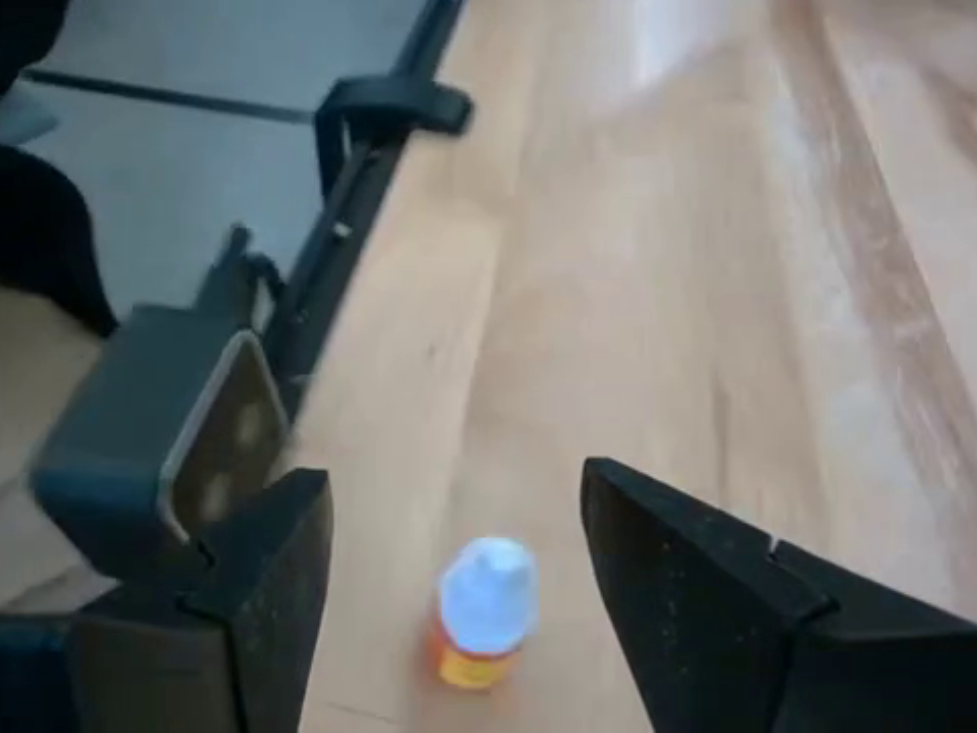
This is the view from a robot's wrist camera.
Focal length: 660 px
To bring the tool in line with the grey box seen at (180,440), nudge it left.
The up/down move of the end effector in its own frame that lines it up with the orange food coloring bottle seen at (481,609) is 2.0 centimetres down.
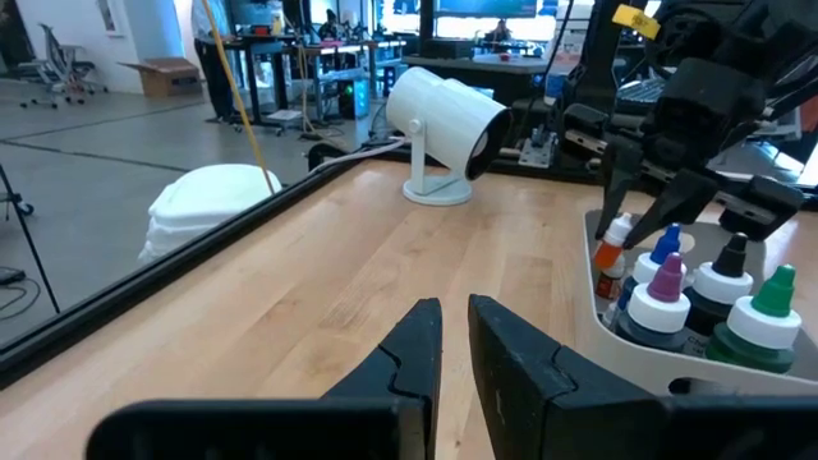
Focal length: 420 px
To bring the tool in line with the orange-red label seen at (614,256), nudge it right.
